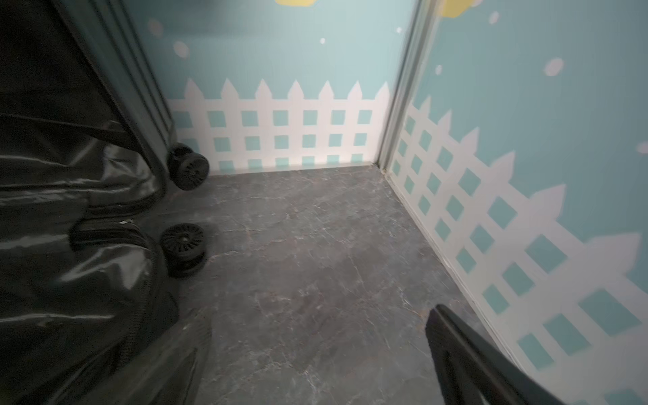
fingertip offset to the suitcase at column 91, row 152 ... left: 273 mm; up: 11 mm; forward: 198 mm
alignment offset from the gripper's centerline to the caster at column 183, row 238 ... left: 184 mm; down: 94 mm
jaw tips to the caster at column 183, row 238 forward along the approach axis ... 185 mm
